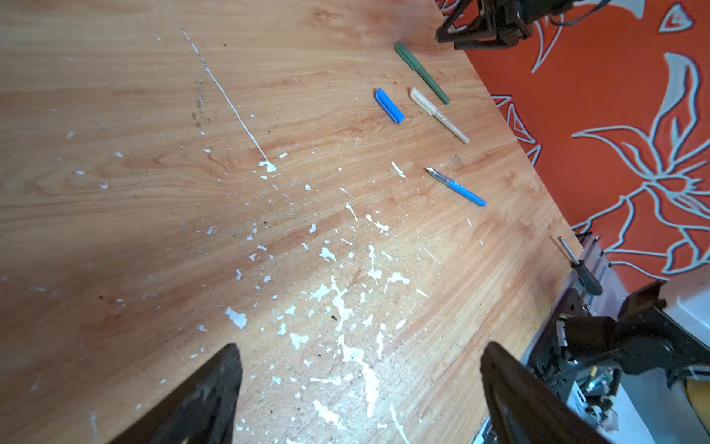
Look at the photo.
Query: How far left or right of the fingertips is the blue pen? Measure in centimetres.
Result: Right: 15.9cm.
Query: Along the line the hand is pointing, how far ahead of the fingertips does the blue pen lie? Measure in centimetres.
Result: 30.3cm.
